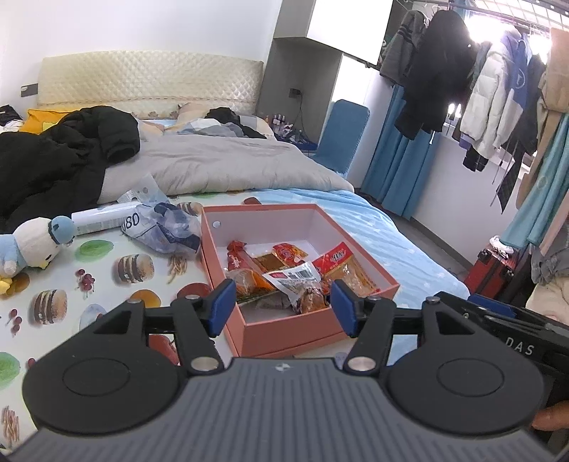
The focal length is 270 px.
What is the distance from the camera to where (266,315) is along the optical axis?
0.479m

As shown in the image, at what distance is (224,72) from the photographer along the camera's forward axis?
1.765 metres

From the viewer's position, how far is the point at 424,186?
7.200 feet

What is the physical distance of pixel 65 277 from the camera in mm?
414

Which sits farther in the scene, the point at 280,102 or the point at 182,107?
the point at 280,102

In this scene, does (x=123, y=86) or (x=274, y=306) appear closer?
(x=274, y=306)

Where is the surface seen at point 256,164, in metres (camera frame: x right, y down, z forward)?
(-0.101, -0.221, 0.980)

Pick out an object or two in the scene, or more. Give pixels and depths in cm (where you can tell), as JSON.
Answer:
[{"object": "blue sheet", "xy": [391, 235], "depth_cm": 89.9}, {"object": "black coat", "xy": [60, 156], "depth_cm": 54.1}, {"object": "snack packs", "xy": [295, 274], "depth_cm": 52.5}, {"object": "crumpled plastic bag", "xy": [164, 227], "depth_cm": 54.4}, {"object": "soft toy bird", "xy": [32, 245]}, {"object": "grey blanket", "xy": [228, 167], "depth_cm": 91.3}]

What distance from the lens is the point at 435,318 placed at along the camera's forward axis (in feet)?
0.257

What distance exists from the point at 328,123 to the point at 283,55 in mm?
705

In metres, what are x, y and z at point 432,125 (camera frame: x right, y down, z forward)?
(0.873, -0.573, 1.310)

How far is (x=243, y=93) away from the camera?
6.327 feet

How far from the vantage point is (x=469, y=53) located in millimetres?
1049

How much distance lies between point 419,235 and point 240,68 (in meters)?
2.103

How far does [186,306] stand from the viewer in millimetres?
90

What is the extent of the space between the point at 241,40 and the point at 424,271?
2.043m

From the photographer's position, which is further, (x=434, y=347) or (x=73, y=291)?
(x=73, y=291)

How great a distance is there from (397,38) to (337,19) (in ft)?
1.727
